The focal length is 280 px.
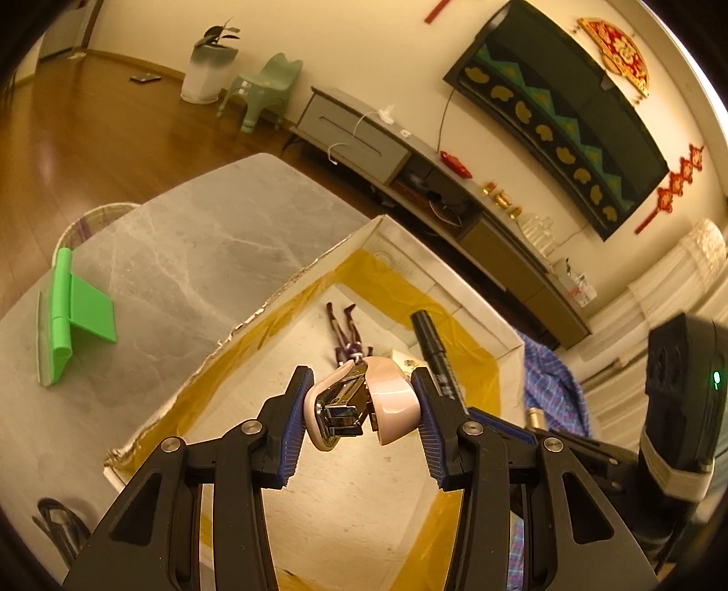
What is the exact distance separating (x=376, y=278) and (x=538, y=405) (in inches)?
16.54

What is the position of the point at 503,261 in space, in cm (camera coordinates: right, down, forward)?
(79.8, -22.6, 140.0)

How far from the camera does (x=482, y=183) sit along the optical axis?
1516 millimetres

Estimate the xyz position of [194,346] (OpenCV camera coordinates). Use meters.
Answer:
(-0.148, 0.040, 0.219)

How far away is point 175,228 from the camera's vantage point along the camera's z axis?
0.900 feet

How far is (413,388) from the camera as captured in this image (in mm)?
107

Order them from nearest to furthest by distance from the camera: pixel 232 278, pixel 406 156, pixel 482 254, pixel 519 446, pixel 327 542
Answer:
pixel 519 446, pixel 327 542, pixel 232 278, pixel 406 156, pixel 482 254

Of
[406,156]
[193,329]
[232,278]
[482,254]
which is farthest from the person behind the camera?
[482,254]

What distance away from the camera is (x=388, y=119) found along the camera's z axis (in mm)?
1304

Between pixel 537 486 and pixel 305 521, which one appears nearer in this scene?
pixel 537 486

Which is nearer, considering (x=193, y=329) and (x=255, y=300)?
(x=193, y=329)

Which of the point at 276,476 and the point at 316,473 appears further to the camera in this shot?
the point at 316,473

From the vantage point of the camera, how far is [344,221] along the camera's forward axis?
0.46 m

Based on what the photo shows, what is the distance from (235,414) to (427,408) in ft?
0.59

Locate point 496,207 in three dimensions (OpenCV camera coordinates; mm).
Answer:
(801, -555, 1445)

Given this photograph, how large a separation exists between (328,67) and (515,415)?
1938 mm

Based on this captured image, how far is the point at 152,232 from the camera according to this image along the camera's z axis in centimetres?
25.3

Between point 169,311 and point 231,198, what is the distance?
20.5 cm

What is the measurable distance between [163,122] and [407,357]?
5.930ft

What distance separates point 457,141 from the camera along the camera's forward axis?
1.40 m

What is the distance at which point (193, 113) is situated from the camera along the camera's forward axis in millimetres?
1273

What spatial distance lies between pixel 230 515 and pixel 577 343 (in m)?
2.14

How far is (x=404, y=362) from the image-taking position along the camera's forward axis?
0.30 metres
